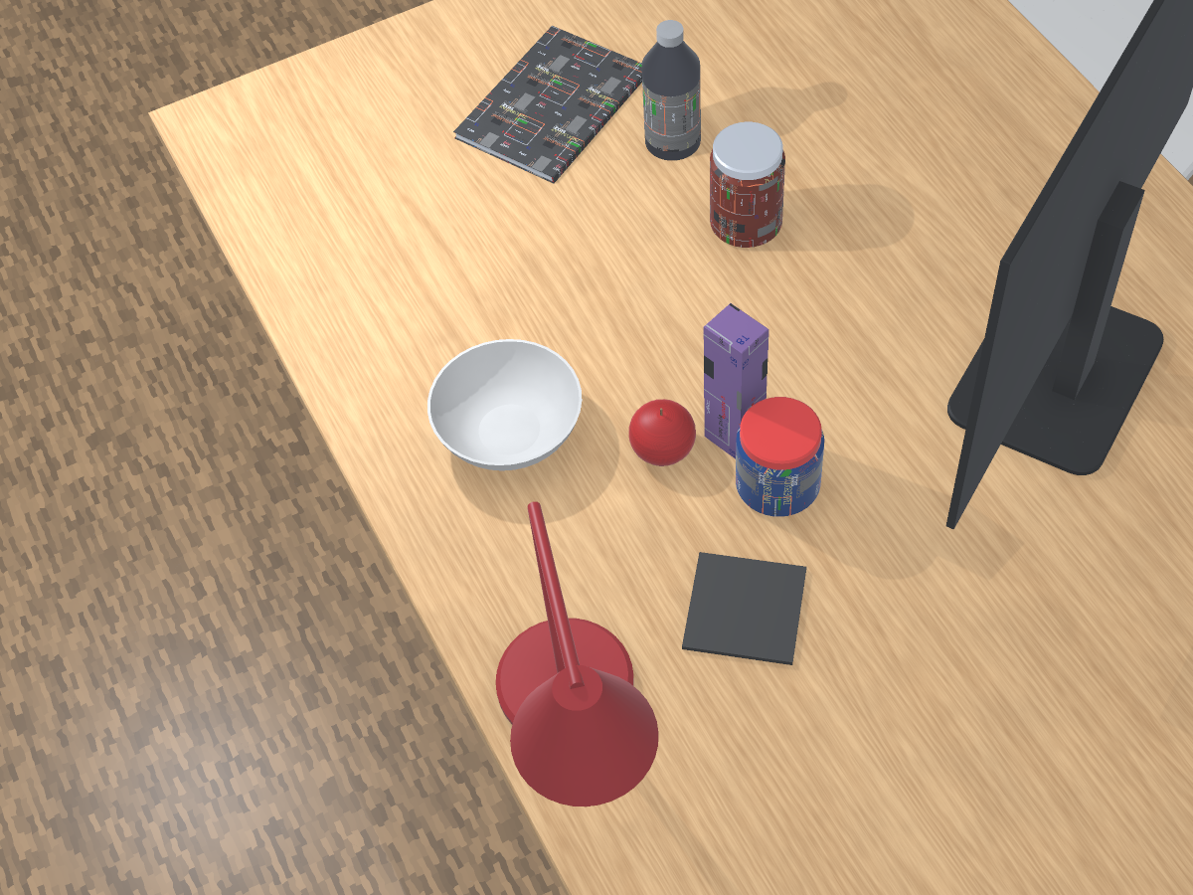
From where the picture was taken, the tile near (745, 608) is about 5.7 feet away.
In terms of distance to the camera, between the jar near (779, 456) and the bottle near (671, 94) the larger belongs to the bottle.
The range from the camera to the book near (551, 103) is 7.0 feet.
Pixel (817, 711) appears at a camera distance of 5.5 feet.
